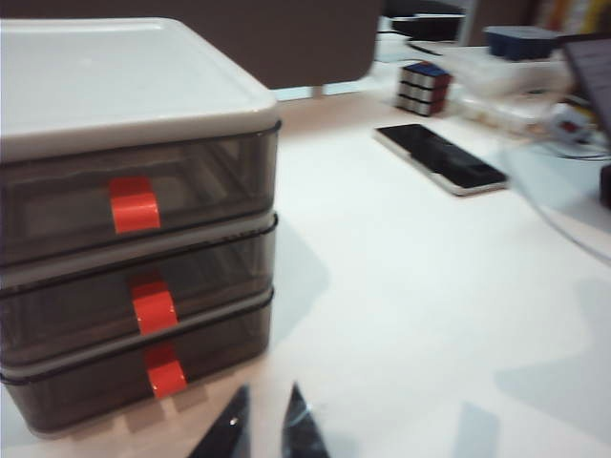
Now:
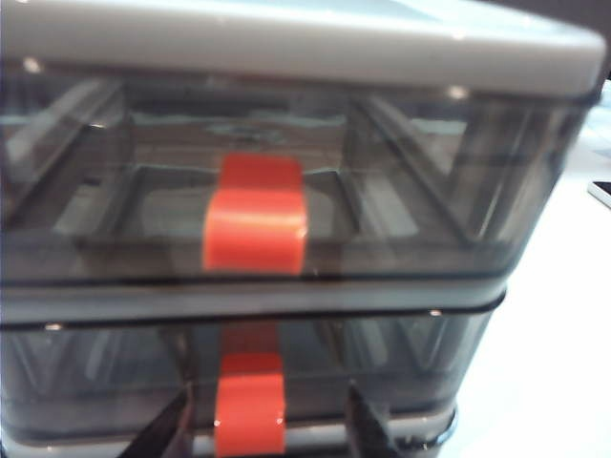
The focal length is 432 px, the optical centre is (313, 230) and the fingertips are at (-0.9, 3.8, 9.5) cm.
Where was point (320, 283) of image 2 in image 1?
[177, 232]
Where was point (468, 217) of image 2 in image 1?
[248, 184]
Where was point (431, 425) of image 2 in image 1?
[261, 298]
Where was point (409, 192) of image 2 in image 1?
[219, 173]
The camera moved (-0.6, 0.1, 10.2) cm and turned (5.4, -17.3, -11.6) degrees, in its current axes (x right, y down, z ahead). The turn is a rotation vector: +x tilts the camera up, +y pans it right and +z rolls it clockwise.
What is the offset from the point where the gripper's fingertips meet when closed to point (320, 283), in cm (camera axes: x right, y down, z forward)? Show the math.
In image 1: (177, 232)
Lens distortion: small
Corrected for the turn = (177, 232) rotated by (-5.4, 17.3, 11.6) degrees = (309, 258)
Parallax in y = 258 - 283 = -25 px
Pixels from centre = 258 - 230 = 28 px
Depth = (focal length * move down - pixels from centre * move ahead) / parallax = (432 * 0.1 - 28 * 10.2) / (-25) = (43.2 - 285.6) / (-25) = -242.4 / (-25) = 9.7 cm
Right of the camera = (x - centre x) * depth / focal length = (320 - 313) * 9.7 / 432 = 0.2 cm
Down from the camera = (y - centre y) * depth / focal length = (283 - 230) * 9.7 / 432 = 1.2 cm
From the fingertips = (right, down, depth) - fingertips = (0.2, 1.2, 9.7) - (-0.9, 3.8, 9.5) = (1.1, -2.6, 0.2) cm
Between the fingers? no
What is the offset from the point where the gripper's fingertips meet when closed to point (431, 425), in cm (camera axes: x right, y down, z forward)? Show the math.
In image 1: (261, 298)
Lens distortion: small
Corrected for the turn = (261, 298) rotated by (-5.4, 17.3, 11.6) degrees = (375, 342)
Parallax in y = 342 - 425 = -83 px
Pixels from centre = 342 - 230 = 112 px
Depth = (focal length * move down - pixels from centre * move ahead) / parallax = (432 * 0.1 - 112 * 10.2) / (-83) = (43.2 - 1142.4) / (-83) = -1099.2 / (-83) = 13.2 cm
Right of the camera = (x - centre x) * depth / focal length = (431 - 313) * 13.2 / 432 = 3.6 cm
Down from the camera = (y - centre y) * depth / focal length = (425 - 230) * 13.2 / 432 = 6.0 cm
From the fingertips = (right, down, depth) - fingertips = (3.6, 6.0, 13.2) - (-0.9, 3.8, 9.5) = (4.5, 2.2, 3.7) cm
Between the fingers? no
